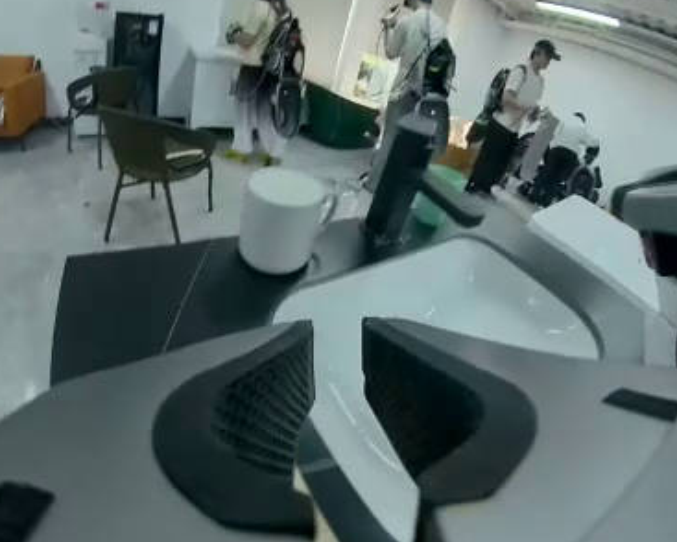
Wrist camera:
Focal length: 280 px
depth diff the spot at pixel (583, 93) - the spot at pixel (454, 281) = 2.43 m.
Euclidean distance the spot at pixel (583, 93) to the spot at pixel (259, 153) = 4.85 m.
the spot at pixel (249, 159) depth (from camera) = 2.11 m.
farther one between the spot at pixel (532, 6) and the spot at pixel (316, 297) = The spot at pixel (532, 6).
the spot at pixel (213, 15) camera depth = 1.68 m.
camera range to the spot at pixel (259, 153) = 2.24 m.
